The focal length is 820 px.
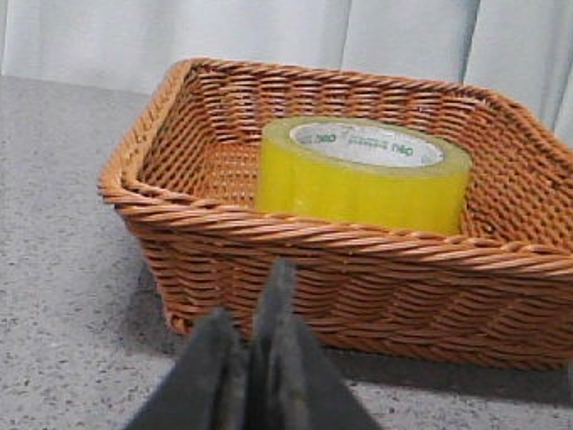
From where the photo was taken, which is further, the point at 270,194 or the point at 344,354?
the point at 270,194

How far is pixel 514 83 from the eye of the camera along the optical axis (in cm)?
78.0

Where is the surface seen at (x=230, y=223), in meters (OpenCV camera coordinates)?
(-0.020, 0.003, 0.296)

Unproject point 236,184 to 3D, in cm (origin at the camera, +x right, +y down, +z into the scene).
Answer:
(-3.2, -1.9, 52.6)

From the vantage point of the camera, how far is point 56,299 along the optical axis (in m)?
0.366

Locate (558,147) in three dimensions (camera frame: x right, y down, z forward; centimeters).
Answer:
(15.6, -3.9, 48.0)

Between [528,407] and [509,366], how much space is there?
0.026 meters

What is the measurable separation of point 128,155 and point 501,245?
0.522ft

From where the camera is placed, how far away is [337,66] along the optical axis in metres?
0.772

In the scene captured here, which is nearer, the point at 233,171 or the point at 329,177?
the point at 329,177

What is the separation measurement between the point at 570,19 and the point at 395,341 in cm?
52.5

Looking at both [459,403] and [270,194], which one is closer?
[459,403]

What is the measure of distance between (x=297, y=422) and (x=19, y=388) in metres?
0.235

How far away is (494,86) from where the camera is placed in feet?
2.554

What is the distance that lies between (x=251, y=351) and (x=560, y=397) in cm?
25.9

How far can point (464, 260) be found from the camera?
0.992ft

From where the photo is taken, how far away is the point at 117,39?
2.513 ft

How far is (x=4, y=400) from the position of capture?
28.9 centimetres

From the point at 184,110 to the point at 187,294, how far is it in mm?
222

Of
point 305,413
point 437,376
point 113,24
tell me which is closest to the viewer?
point 305,413

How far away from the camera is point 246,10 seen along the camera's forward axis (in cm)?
75.6

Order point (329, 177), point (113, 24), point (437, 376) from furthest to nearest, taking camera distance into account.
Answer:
point (113, 24) > point (329, 177) > point (437, 376)

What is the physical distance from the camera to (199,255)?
1.026 feet
